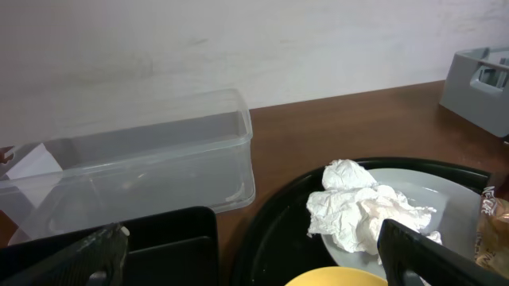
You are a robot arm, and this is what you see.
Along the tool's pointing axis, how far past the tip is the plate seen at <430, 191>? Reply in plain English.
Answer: The plate seen at <430, 191> lies ahead of the gripper tips, along the gripper axis, by 0.185 m.
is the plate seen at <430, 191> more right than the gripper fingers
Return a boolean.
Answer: true
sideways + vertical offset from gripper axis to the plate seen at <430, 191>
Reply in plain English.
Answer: Aligning the claw with the plate seen at <430, 191> in the tool frame takes 0.214 m right and 0.117 m down.
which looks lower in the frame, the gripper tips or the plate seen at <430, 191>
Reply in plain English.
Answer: In the frame, the gripper tips appear lower than the plate seen at <430, 191>.
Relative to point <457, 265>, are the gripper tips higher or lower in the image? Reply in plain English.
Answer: In the image, the gripper tips appear higher than point <457, 265>.
